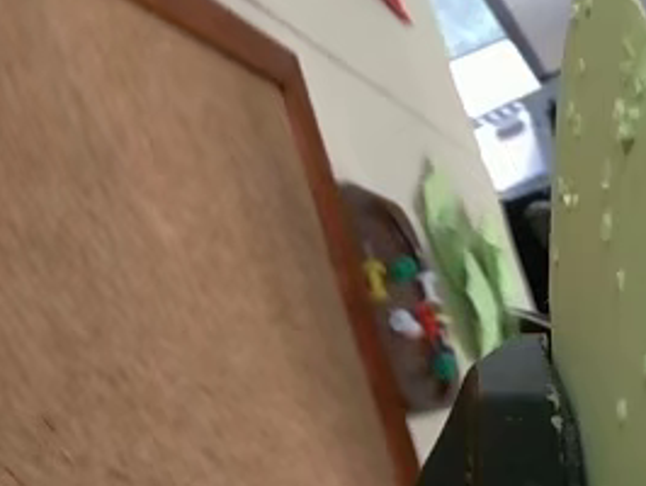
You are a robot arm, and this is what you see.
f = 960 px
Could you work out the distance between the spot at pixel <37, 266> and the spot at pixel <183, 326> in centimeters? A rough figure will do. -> 4cm
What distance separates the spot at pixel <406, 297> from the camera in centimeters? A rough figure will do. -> 37cm
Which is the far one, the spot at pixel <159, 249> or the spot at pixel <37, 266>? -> The spot at pixel <159, 249>
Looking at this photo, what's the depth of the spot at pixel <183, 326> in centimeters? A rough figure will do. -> 22cm
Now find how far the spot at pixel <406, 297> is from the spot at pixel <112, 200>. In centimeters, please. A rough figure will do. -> 17cm
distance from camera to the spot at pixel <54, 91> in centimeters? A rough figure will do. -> 21cm
